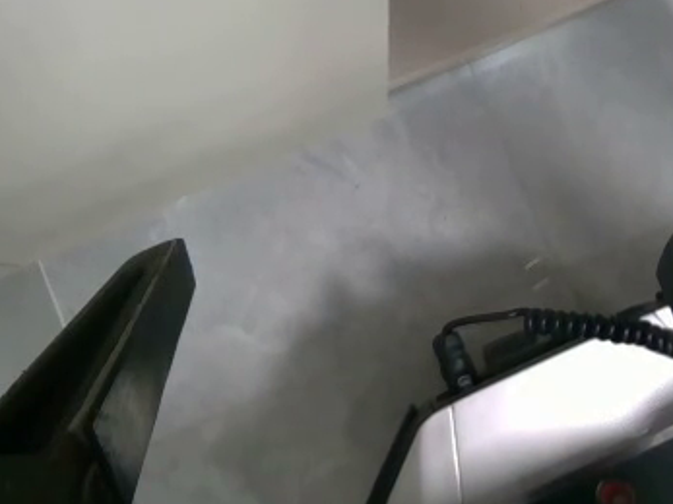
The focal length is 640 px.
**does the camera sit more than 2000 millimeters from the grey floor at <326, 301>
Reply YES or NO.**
NO

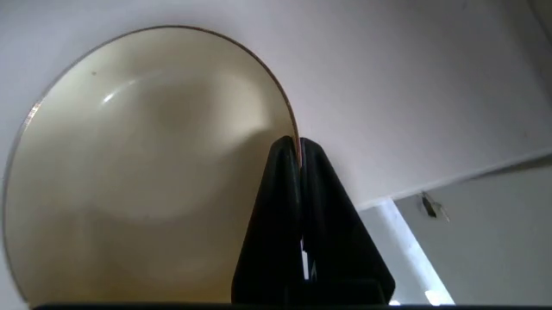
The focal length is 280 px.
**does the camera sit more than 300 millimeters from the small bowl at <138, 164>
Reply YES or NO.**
NO

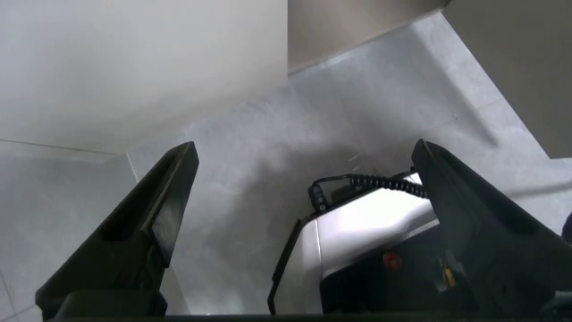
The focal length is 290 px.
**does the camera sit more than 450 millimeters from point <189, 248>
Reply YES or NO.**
YES

